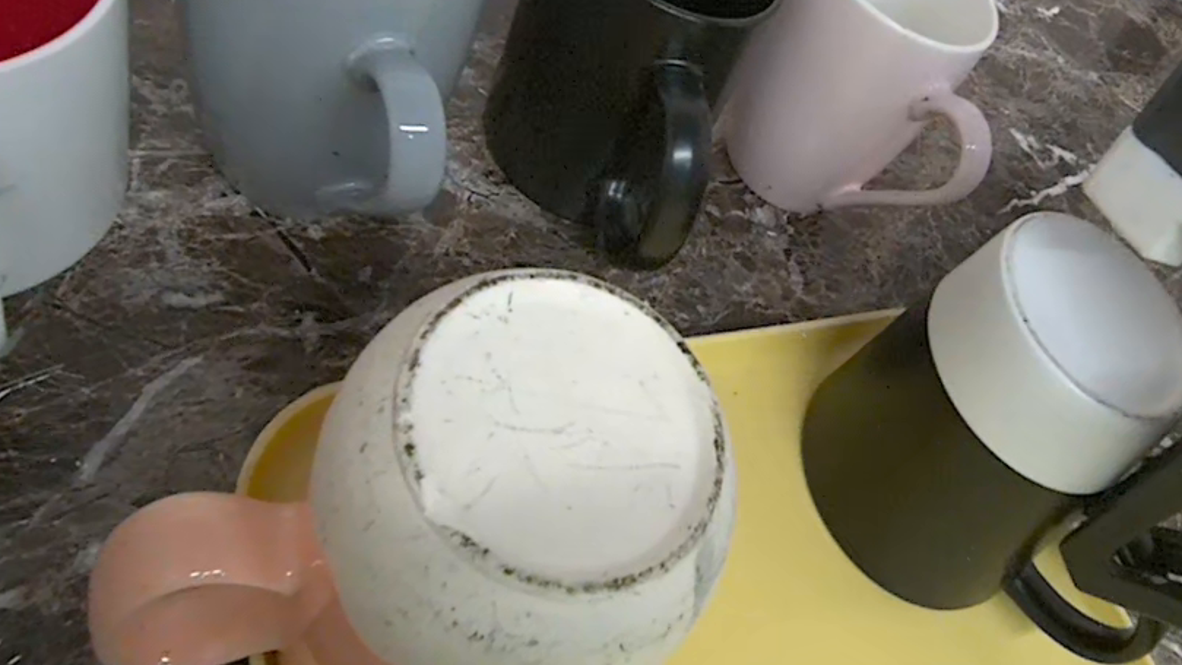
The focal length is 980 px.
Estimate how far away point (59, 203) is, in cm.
24.2
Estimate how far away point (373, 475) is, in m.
0.176
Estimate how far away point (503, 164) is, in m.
0.357
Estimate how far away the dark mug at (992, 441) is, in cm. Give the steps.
True size ≈ 11.5 cm
Edge pixels: (970, 605), (1024, 217)
Size in the image = √((1024 − 970)² + (605 − 217)²) = 392 px
Depth = focal length × true size ÷ size in the image = 980 × 11.5 ÷ 392 = 28.8 cm
